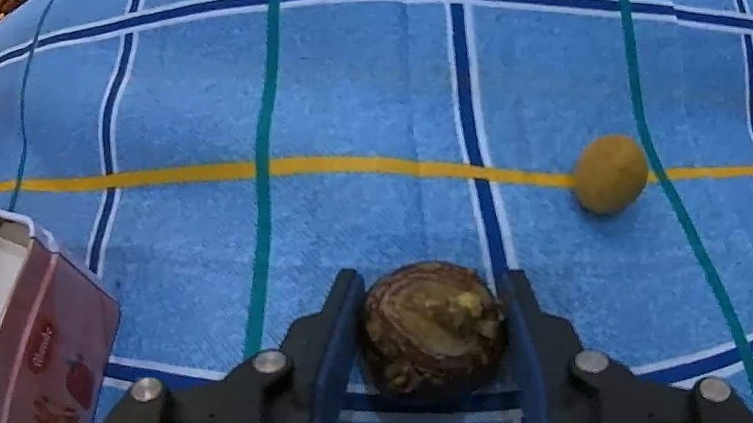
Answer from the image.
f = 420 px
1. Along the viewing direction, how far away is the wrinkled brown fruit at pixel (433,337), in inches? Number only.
3.8
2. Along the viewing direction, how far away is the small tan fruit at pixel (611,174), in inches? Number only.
5.2
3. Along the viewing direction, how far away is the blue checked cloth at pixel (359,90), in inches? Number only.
6.5
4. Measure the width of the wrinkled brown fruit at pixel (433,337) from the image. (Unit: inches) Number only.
1.4
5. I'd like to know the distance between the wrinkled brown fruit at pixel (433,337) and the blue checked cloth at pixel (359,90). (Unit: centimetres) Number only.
10.5
